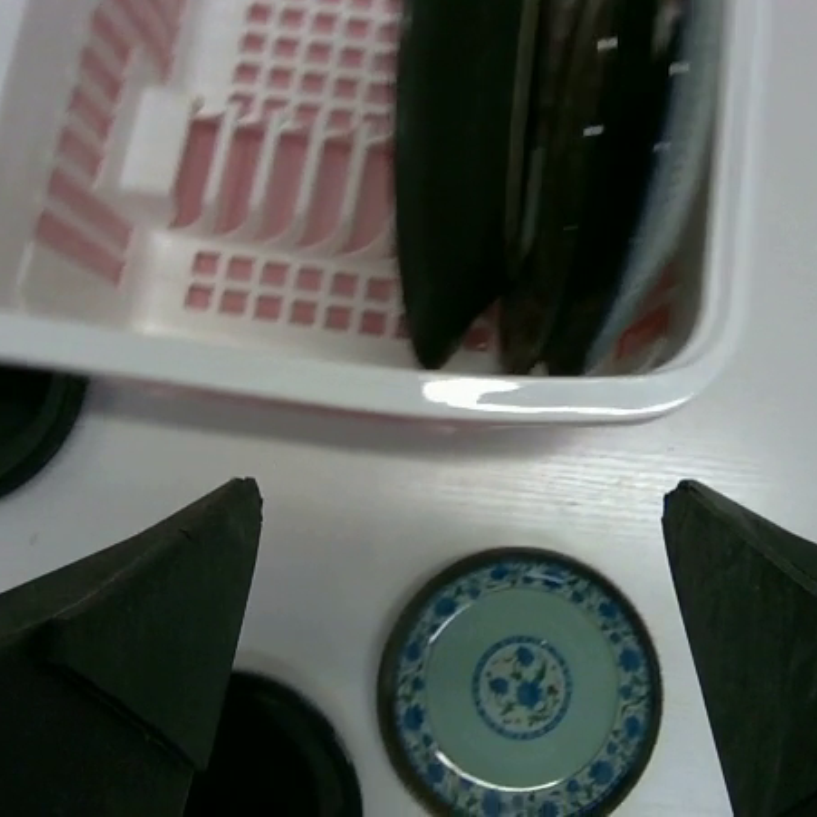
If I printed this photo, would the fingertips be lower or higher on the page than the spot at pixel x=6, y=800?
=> higher
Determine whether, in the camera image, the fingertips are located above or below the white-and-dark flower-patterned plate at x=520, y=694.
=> above
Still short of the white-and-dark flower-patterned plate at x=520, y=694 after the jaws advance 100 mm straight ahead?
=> no
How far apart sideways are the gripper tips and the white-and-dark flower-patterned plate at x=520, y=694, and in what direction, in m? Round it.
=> right 0.03 m
